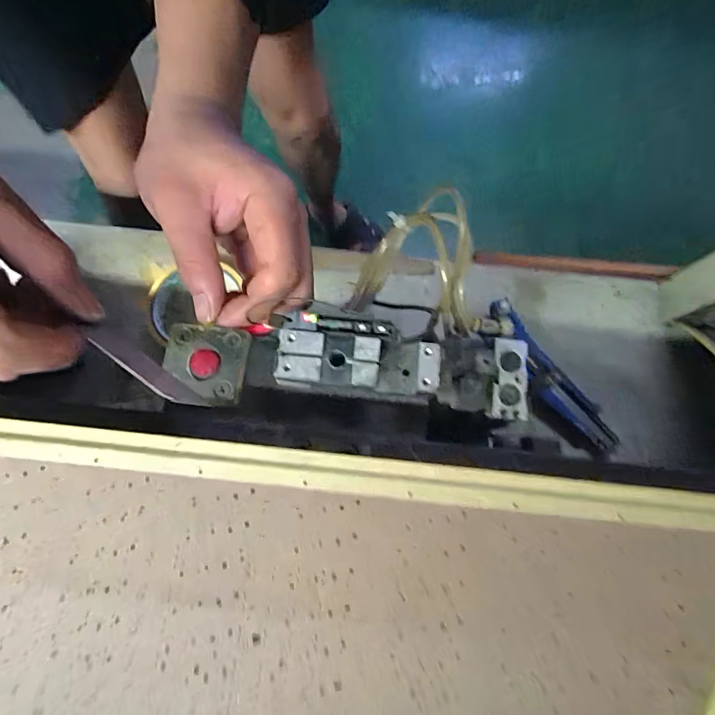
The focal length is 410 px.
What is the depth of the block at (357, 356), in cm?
20.6
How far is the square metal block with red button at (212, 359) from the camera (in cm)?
21.3
